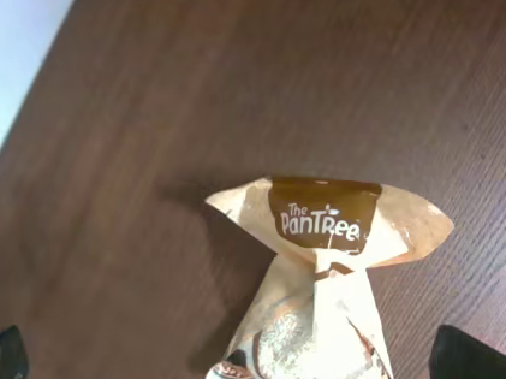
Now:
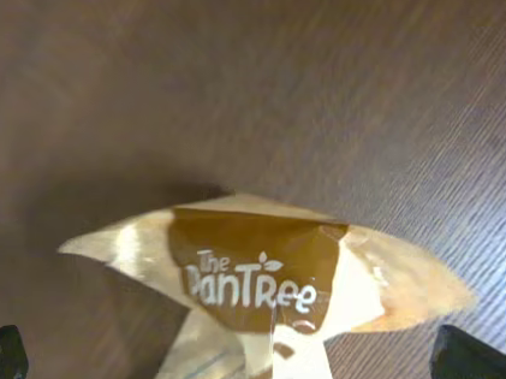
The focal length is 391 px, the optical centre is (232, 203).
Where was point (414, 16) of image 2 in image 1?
[394, 50]
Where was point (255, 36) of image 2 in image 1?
[287, 78]
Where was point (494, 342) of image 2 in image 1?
[488, 270]
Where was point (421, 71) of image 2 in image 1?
[404, 86]
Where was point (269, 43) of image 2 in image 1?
[297, 82]
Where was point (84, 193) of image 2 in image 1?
[182, 195]
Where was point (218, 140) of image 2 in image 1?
[269, 149]
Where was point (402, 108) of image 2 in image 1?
[394, 112]
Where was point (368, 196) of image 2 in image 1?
[378, 175]
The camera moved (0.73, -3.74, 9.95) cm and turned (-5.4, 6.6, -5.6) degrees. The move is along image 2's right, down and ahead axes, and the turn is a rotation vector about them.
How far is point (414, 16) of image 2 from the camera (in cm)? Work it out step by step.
Match in image 1: (394, 50)
Lens distortion: small
Corrected for the turn = (394, 50) rotated by (5.4, -6.6, 5.6) degrees = (364, 28)
Disparity in x = 364 - 414 = -50 px
Pixels from centre = 364 - 232 = 132 px
Depth = (focal length * move right - pixels from centre * move ahead) / disparity = (391 * 0.73 - 132 * 9.95) / (-50) = (285.43 - 1313.4) / (-50) = -1027.97 / (-50) = 20.6 cm
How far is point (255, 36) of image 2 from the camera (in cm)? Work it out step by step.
Match in image 1: (287, 78)
Lens distortion: small
Corrected for the turn = (287, 78) rotated by (5.4, -6.6, 5.6) degrees = (257, 42)
Disparity in y = 42 - 36 = 6 px, too small to triangulate
Depth: about 21.4 cm
